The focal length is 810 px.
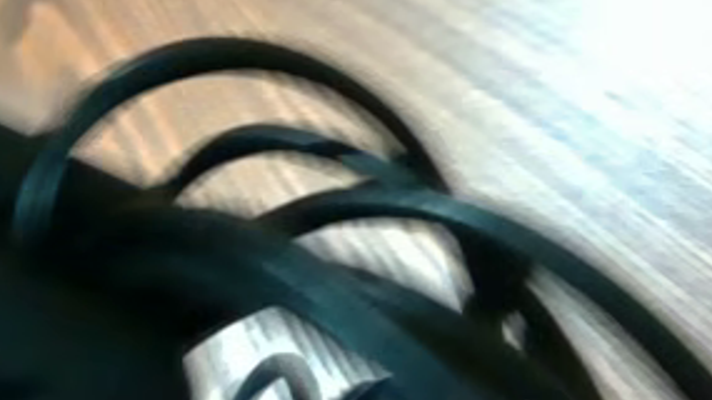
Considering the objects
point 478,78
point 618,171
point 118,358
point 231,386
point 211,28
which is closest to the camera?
point 118,358

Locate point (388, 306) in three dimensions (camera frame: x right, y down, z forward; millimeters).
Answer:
(3, 10, 76)

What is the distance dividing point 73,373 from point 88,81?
0.451 m

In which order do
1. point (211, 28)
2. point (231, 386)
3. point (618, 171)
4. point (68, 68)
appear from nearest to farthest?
point (618, 171)
point (231, 386)
point (211, 28)
point (68, 68)

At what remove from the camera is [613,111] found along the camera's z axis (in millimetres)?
256

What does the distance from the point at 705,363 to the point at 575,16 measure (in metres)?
0.118

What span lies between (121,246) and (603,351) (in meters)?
0.193

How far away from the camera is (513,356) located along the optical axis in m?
0.079

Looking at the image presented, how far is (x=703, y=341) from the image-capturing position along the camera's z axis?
0.225 metres

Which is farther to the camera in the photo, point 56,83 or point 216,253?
point 56,83

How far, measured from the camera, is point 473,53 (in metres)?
0.297

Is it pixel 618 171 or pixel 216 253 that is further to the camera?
pixel 618 171

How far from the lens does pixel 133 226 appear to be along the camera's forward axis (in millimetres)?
80

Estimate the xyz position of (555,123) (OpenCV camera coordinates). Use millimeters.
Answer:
(66, -25, 269)

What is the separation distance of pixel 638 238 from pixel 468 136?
74mm

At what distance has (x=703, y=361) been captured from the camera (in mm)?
223

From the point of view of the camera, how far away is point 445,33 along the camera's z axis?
0.308 m

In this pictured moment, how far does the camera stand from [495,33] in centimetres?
29.2

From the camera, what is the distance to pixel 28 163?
0.078 m

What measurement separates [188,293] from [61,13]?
51.5cm

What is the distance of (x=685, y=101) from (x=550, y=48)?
52 mm

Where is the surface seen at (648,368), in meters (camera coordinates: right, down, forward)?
(0.083, 0.048, 0.232)

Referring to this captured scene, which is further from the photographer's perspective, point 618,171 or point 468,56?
point 468,56
